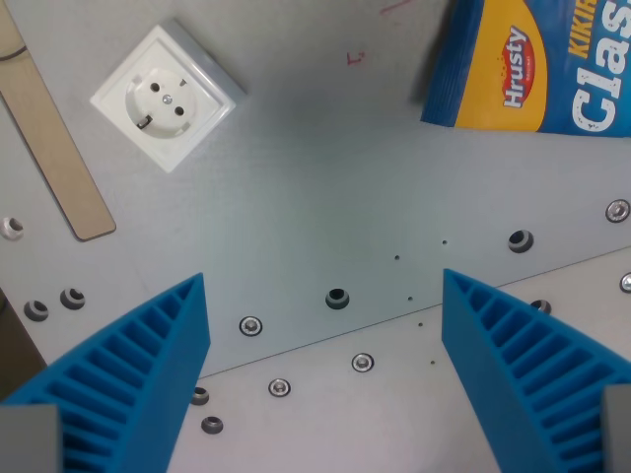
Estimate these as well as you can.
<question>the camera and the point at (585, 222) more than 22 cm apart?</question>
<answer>yep</answer>
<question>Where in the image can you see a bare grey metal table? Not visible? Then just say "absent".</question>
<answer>(325, 197)</answer>
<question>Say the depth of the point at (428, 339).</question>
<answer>40.0 cm</answer>
